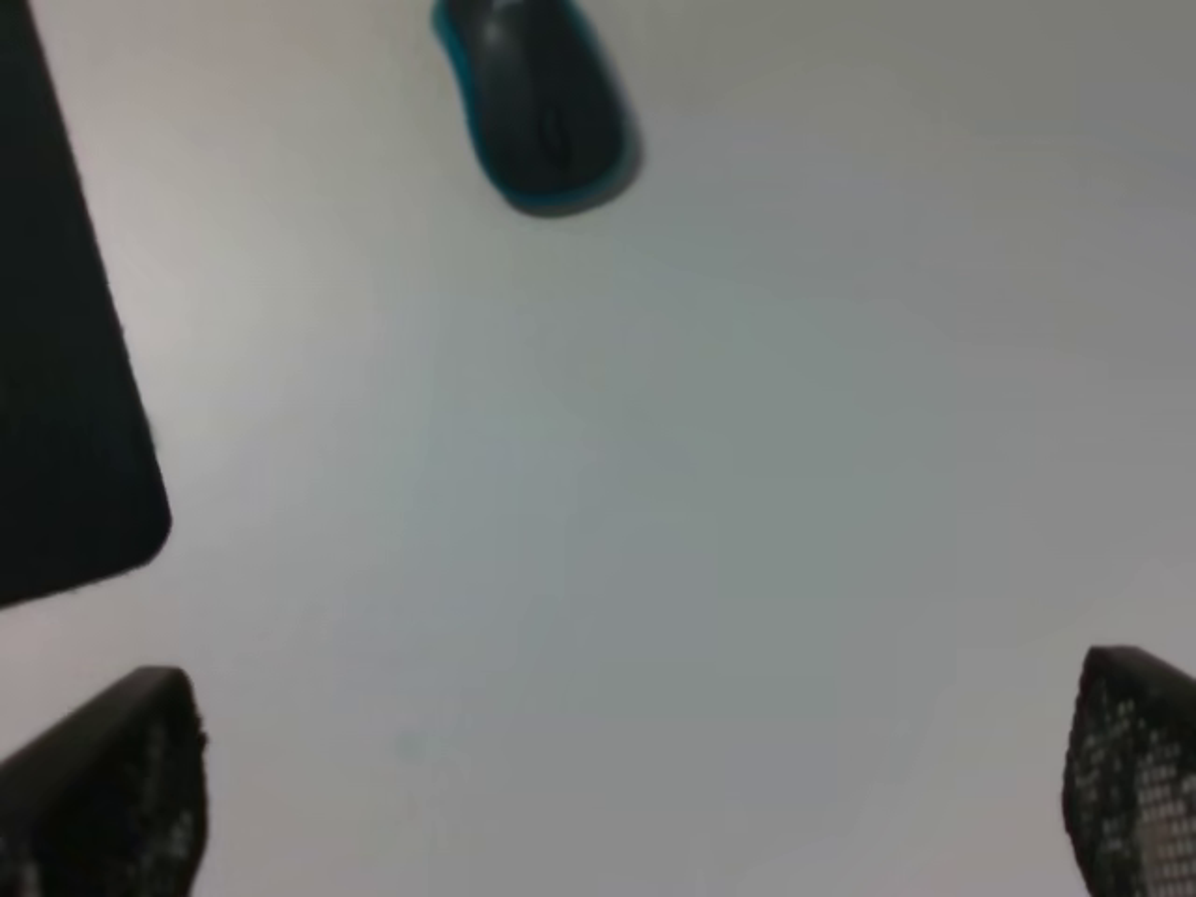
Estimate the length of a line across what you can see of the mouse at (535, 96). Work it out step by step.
Actual size: about 6.0 cm
Edge pixels: (468, 119), (612, 72)
Size in pixels = sqrt((612 - 468)^2 + (119 - 72)^2) = 151 px
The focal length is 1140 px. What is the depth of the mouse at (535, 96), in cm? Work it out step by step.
Distance from the camera = focal length * actual size / size in pixels = 1140 * 6.0 / 151 = 45.3 cm
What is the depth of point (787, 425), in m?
0.440
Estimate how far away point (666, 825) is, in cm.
40.5
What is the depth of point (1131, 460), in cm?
44.6
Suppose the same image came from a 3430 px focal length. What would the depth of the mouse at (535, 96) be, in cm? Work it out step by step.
Distance from the camera = focal length * actual size / size in pixels = 3430 * 6.0 / 151 = 136.3 cm
